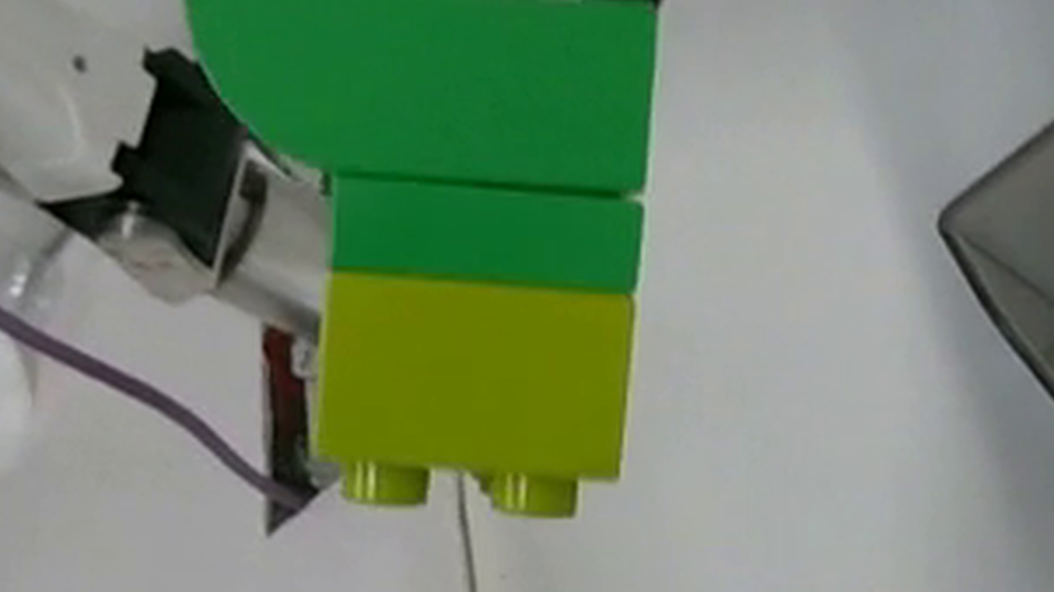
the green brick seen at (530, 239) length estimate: 30 millimetres
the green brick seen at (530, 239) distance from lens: 137 millimetres
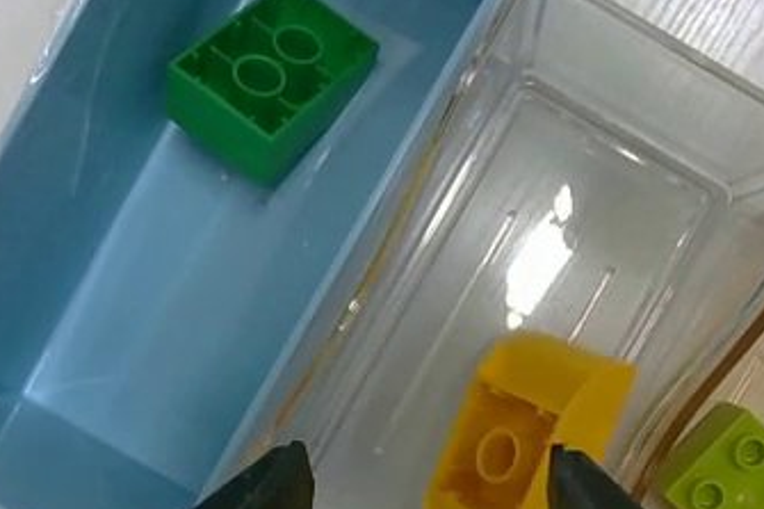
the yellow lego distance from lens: 212 millimetres
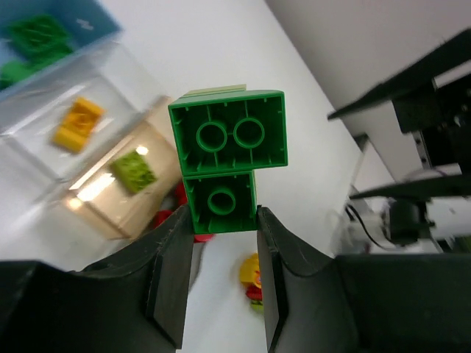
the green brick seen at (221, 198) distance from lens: 148 millimetres
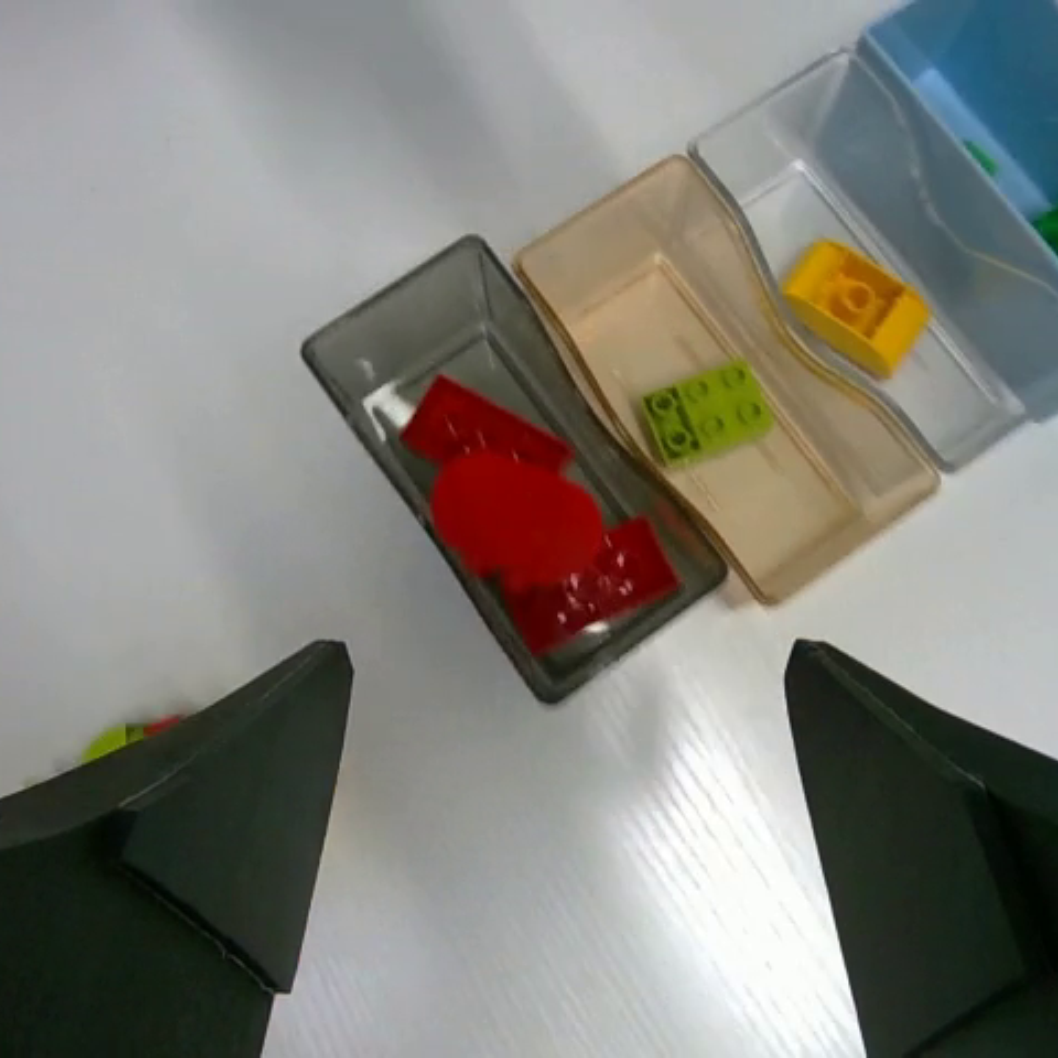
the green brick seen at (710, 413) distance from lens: 355 millimetres
